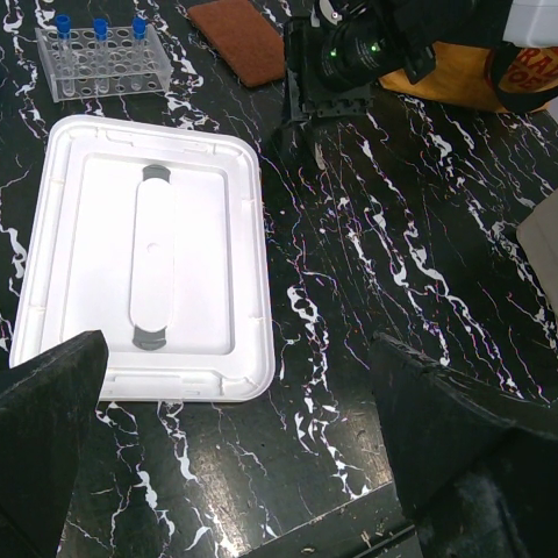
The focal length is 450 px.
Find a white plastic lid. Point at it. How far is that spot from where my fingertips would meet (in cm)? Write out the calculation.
Where the fingertips would meet: at (234, 342), depth: about 14.9 cm
White plastic lid: at (149, 256), depth: about 43.5 cm
Forward = object depth - fingertip depth = 43.5 - 14.9 = 28.6 cm
Right of the fingertips: about -8.5 cm
Down from the fingertips: about -4.5 cm
Distance = sqrt(forward^2 + right^2 + down^2) = sqrt(28.6^2 + (-8.5)^2 + (-4.5)^2) = 30.2 cm
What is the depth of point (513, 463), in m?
0.070
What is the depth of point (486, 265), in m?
0.546
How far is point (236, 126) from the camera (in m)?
0.544
